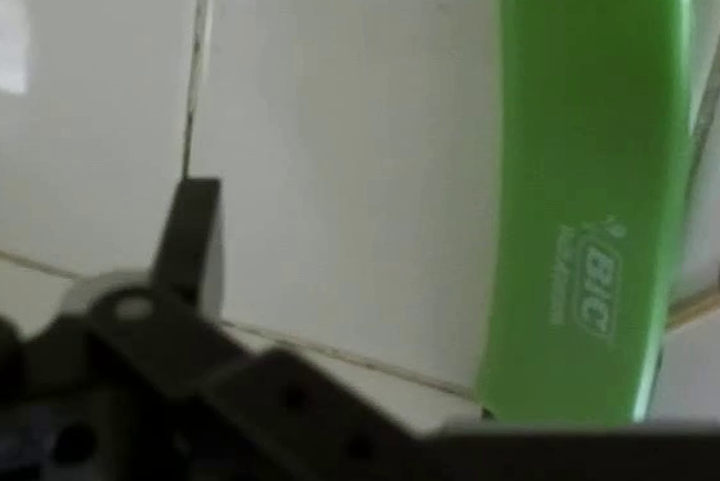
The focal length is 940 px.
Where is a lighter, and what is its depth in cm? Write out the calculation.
Location: (594, 159)
Edge pixels: (497, 158), (690, 169)
Size in pixels = √((690 − 497)² + (169 − 158)²) = 193 px
Real size ≈ 3.7 cm
Distance from the camera = focal length × real size ÷ size in pixels = 940 × 3.7 ÷ 193 = 18.0 cm
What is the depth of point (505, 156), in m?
0.194
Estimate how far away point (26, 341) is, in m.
0.115
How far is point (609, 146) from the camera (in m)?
0.182
